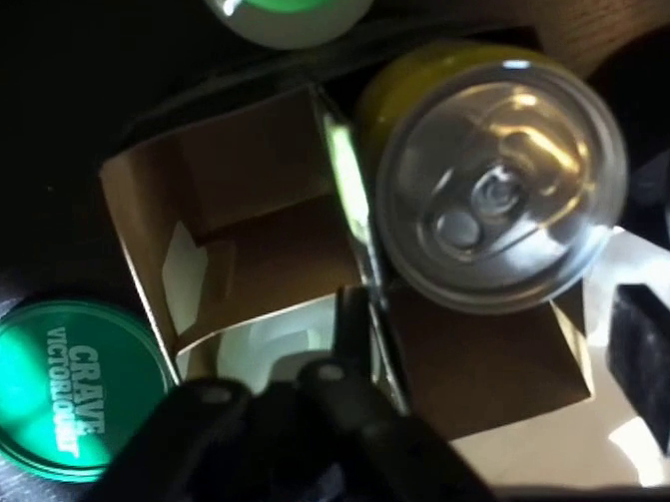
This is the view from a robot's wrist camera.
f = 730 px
Question: What's the z-distance of the can at (499, 187) from the camera?
Answer: 140 mm.

Question: Is point (200, 385) located more distant from the camera compared to point (252, 193)?
Answer: No.

Question: Give me the direct distance from point (88, 160) to point (56, 276).
Answer: 51 mm.

Question: Compute the depth of point (62, 357) in camera coordinates.
Answer: 306 mm.

Question: What's the z-distance of point (88, 160) from the camera?
Answer: 284 mm.

Question: I'd like to know how much farther point (56, 276) is than point (404, 224) from where the camera is.
Answer: 157 mm.

Question: Camera distance of point (480, 10)?
Answer: 273 mm.

